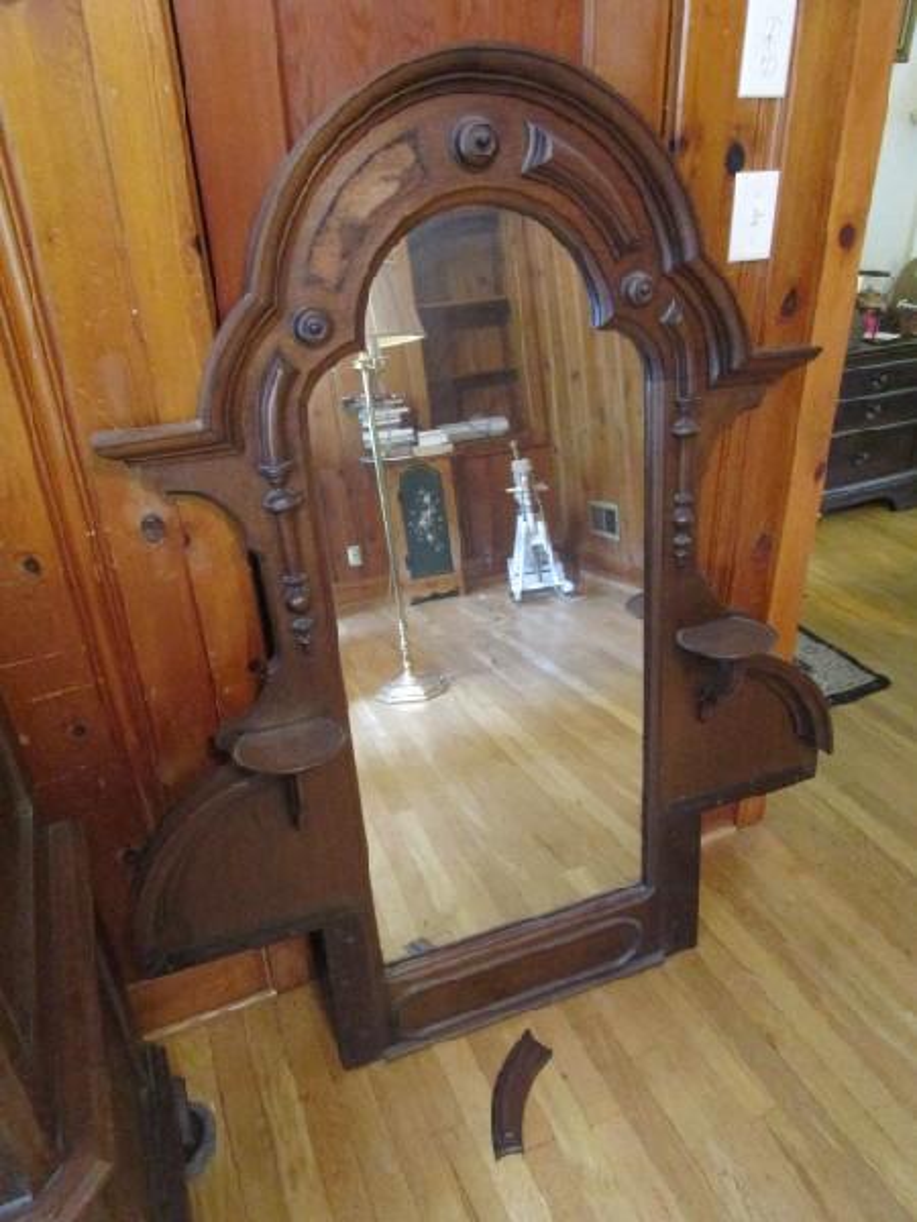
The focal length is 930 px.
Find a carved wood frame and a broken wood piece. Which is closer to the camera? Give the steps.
Carved wood frame: at (267, 485), depth: about 92.5 cm
Broken wood piece: at (514, 1092), depth: about 114.0 cm
Compare the depths: 92.5 < 114.0
Closer to the camera: carved wood frame
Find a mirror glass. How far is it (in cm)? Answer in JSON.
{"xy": [488, 581], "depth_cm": 118.5}
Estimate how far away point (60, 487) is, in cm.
92.1
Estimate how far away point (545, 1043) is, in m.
1.21
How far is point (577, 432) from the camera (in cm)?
111.2
